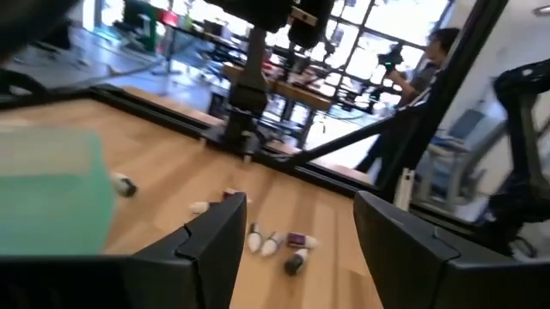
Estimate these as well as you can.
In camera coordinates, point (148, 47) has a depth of 4.507 m.
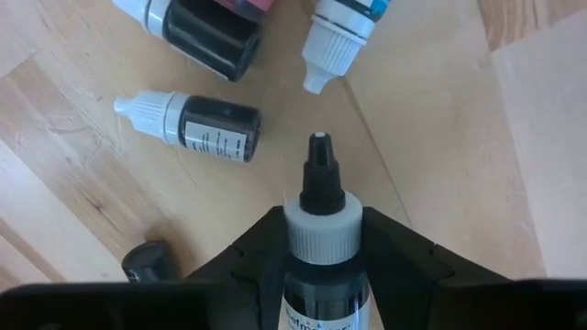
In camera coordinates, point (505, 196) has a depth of 0.117 m.
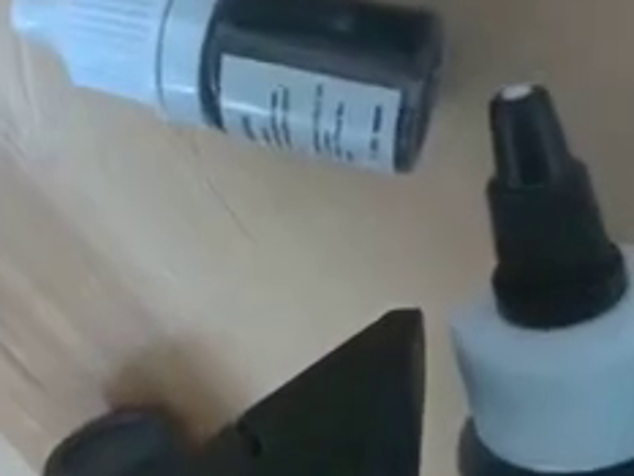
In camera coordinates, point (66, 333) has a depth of 0.149 m.
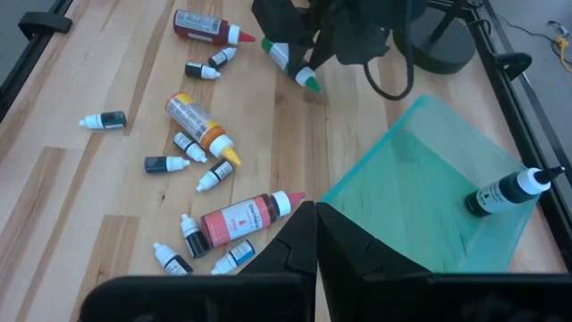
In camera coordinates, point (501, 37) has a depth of 2.190 m.
